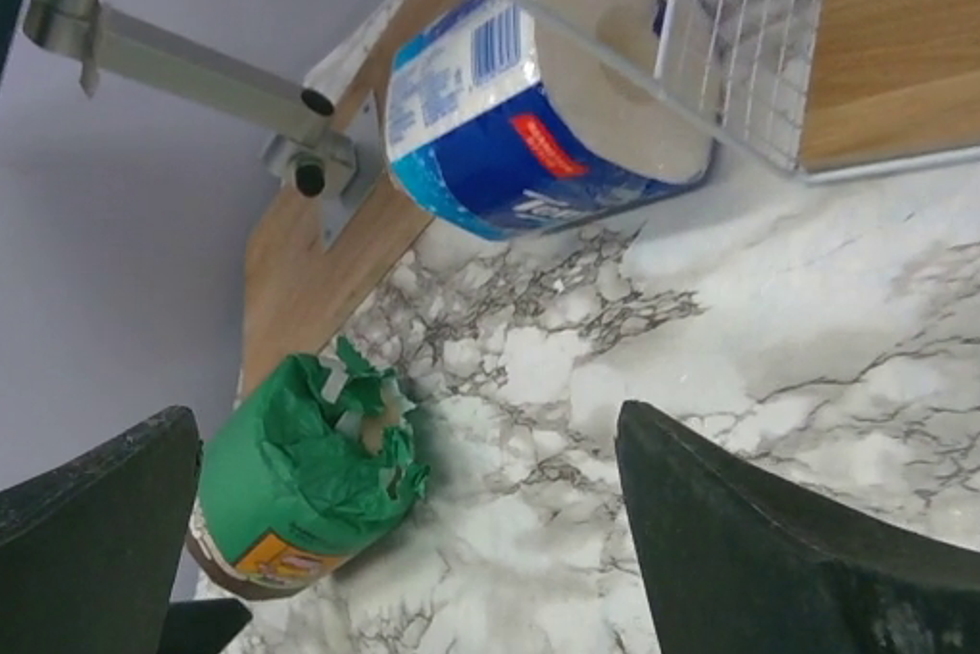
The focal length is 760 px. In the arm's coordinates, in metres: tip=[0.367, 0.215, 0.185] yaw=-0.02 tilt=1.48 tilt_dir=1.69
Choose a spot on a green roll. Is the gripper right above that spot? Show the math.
Green roll: at (308, 474)
Going straight down, the gripper lands at: (863, 541)
Gap right in the picture ≈ -0.235 m
Gap up in the picture ≈ 0.074 m
Picture right, in the arm's axes = (cos(yaw), sin(yaw)) = (cos(-0.02), sin(-0.02)) = (1.000, -0.020)
Picture up, in the arm's axes = (-sin(yaw), cos(yaw)) = (0.020, 1.000)
Move = gap right × picture right + gap up × picture up = -0.235 × (1.000, -0.020) + 0.074 × (0.020, 1.000) = (-0.234, 0.079) m
New position = tip + move = (0.367, 0.215) + (-0.234, 0.079) = (0.133, 0.294) m
Length of the move = √((-0.234)² + 0.079²) = 0.247 m
Lined up (within 0.02 m)? 0.247 ≥ 0.02, so no
